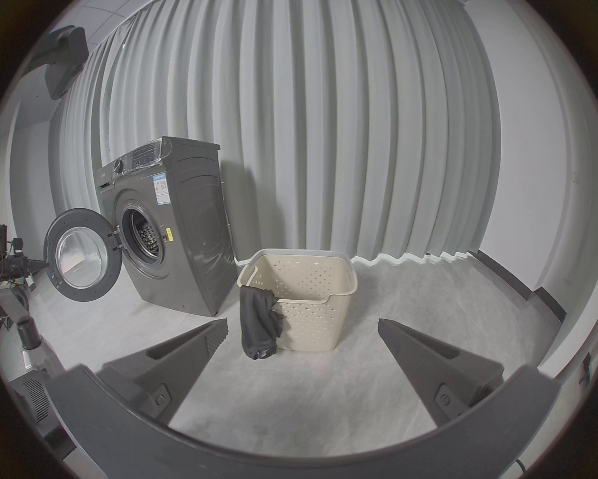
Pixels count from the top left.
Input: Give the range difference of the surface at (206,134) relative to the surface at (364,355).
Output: It's 30.1 centimeters farther away.
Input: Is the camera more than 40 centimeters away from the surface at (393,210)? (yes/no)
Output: yes
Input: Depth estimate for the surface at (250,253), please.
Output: Roughly 121.6 centimeters.
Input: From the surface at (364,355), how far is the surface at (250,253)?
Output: I get 99.7 centimeters.
